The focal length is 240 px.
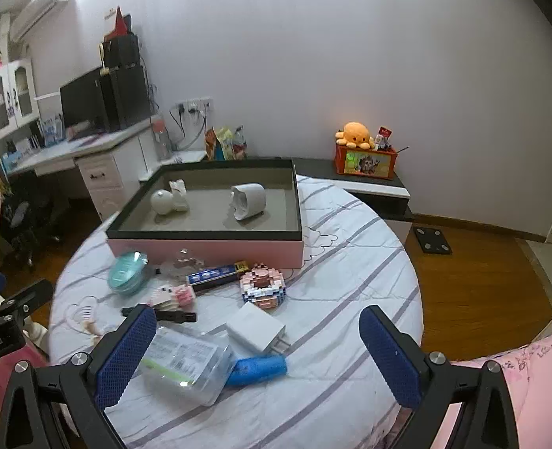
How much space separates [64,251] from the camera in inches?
52.78

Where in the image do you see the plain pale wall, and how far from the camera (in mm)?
(340, 47), 1048 mm

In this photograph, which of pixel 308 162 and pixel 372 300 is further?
pixel 308 162

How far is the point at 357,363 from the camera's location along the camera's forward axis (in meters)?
0.21

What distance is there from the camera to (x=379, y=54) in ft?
3.39

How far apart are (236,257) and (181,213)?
0.17 metres

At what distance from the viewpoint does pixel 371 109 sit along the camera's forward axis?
1.24 metres

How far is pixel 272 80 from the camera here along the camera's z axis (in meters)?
1.21

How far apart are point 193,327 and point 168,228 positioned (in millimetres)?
201

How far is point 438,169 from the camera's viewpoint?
54.05 inches

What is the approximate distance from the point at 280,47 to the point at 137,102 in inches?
34.82

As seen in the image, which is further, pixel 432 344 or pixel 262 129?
pixel 262 129

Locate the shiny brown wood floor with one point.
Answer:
(470, 284)

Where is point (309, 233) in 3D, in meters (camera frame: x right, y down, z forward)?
(0.052, 0.014, 0.375)

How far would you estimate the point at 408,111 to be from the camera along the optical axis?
1.20m

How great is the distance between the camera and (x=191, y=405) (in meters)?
0.17

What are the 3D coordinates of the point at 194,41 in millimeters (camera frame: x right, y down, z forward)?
(-443, -1090, 1073)

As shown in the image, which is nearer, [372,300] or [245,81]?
[372,300]

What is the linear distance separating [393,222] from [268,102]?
0.97m

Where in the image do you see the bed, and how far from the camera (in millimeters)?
(340, 244), 353 millimeters
